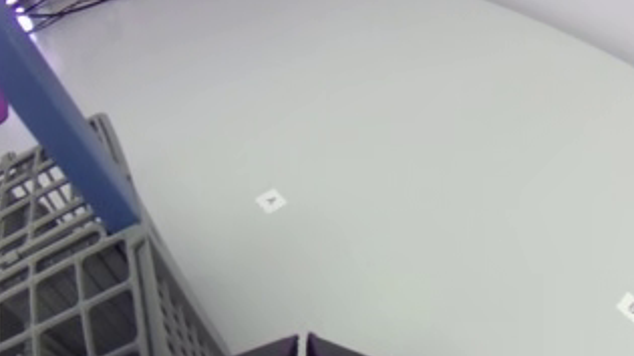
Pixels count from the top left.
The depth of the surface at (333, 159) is 32.2 centimeters.
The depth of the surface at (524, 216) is 26.1 centimeters.
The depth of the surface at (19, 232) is 13.4 centimeters.
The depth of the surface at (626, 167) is 27.7 centimeters.
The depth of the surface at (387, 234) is 26.6 centimeters.
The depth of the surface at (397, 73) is 39.6 centimeters.
